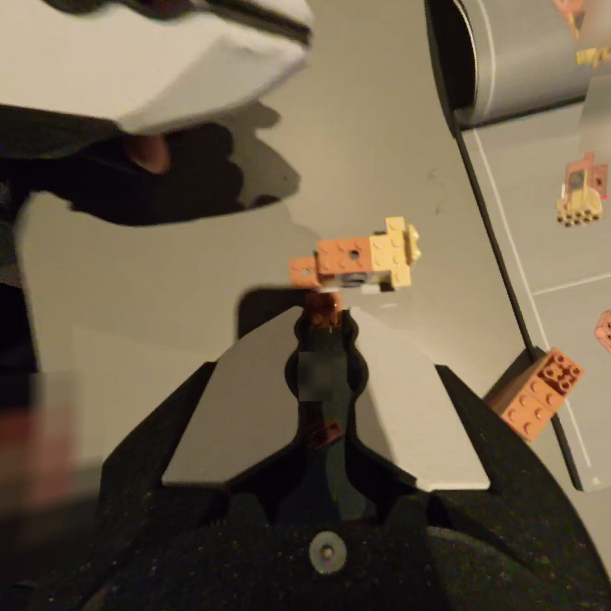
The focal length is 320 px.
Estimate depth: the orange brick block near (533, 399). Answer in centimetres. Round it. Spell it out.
Thirteen centimetres

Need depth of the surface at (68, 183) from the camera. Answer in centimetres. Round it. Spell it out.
Nineteen centimetres

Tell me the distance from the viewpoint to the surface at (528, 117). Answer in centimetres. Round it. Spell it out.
Seventeen centimetres

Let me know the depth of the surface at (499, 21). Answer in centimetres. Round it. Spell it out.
Fourteen centimetres

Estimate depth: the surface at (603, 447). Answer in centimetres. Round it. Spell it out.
Thirteen centimetres

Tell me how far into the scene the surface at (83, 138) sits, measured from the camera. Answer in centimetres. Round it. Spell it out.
Ten centimetres

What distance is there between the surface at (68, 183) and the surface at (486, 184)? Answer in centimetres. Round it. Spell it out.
Twenty-three centimetres

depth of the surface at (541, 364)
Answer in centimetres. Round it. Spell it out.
Thirteen centimetres

